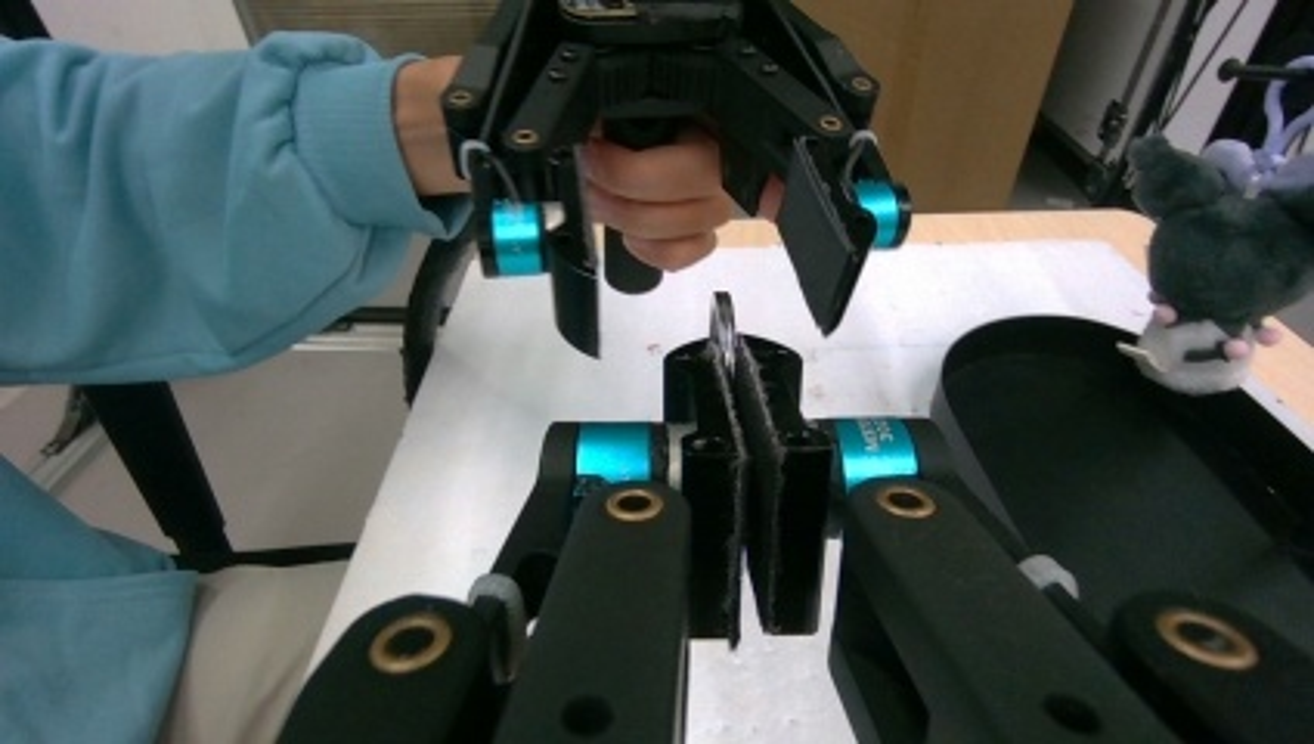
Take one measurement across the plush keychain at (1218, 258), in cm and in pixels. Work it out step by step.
Real size ≈ 12.0 cm
Edge pixels: (1212, 393), (1224, 139)
Apparent size = √((1224 - 1212)² + (393 - 139)²) = 254 px
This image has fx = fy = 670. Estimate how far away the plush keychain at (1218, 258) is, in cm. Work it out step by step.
Distance from the camera = focal length · real size / apparent size = 670 · 12.0 / 254 = 31.7 cm
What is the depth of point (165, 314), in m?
0.32
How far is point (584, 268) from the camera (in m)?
0.13
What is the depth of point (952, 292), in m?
0.48
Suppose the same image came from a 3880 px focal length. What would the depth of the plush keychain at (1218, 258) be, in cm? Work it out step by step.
Distance from the camera = focal length · real size / apparent size = 3880 · 12.0 / 254 = 183.3 cm
